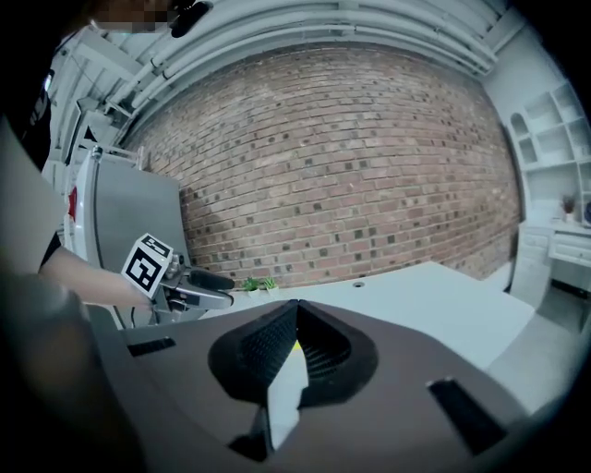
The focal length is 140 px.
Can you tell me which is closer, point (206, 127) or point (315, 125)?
point (315, 125)

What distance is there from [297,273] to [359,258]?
329 millimetres

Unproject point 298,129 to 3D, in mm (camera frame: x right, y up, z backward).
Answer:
(7, 555, -637)

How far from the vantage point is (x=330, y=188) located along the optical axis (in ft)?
2.15

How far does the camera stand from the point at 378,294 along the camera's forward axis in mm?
487

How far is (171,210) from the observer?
0.62 meters

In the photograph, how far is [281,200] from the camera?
68.5cm

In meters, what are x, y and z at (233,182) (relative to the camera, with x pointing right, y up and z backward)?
(-0.352, 0.288, -0.703)

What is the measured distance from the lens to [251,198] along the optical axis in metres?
0.70

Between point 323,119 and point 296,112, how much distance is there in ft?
0.51

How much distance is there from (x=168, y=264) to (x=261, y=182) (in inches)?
23.84

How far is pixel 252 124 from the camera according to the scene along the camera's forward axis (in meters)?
0.66

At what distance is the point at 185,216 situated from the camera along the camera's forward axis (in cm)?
76.1

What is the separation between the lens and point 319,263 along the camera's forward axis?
0.70 metres

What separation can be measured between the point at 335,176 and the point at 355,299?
22.10 inches

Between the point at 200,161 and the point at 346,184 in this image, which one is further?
the point at 200,161

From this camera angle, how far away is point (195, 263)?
78.5cm

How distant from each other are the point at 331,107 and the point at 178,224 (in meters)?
1.08

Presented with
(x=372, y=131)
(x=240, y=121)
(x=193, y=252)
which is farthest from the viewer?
(x=193, y=252)

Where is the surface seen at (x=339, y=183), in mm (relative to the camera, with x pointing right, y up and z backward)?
(206, 252, -647)

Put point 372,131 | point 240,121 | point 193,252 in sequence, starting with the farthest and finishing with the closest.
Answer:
point 193,252
point 240,121
point 372,131

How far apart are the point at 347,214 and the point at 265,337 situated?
66.6cm

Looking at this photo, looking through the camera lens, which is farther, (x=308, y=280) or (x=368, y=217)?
(x=308, y=280)
